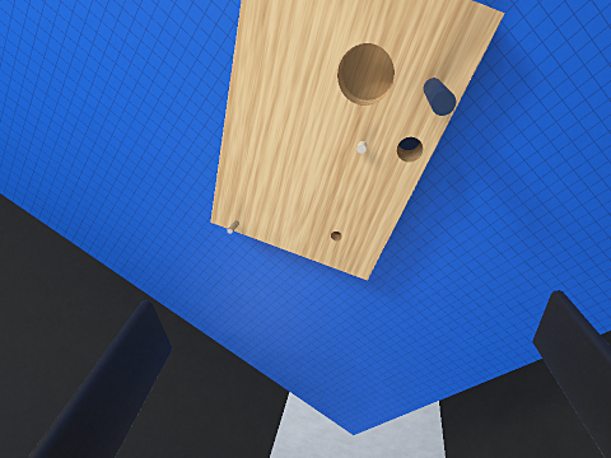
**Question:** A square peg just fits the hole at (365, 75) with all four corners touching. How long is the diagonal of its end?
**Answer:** 3 centimeters.

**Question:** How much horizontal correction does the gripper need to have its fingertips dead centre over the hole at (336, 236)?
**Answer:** 7 centimeters.

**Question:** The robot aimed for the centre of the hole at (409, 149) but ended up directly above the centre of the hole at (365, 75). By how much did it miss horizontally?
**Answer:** 5 centimeters.

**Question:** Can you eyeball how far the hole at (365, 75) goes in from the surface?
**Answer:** 2 centimeters.

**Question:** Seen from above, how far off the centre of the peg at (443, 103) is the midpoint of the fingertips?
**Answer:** 5 centimeters.

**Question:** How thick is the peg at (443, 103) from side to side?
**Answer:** 1 centimeter.

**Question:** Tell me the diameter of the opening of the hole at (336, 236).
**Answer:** 1 centimeter.

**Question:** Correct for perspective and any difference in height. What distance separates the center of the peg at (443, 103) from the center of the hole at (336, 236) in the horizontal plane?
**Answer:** 12 centimeters.

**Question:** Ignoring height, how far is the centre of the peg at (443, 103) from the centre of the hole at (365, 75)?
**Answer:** 4 centimeters.

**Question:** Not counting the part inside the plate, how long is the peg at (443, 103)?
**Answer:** 5 centimeters.

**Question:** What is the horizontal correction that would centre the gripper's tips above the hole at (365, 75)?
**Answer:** 5 centimeters.

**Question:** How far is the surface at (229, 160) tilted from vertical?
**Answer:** 90°.

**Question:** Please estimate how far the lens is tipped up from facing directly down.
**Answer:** 34°.

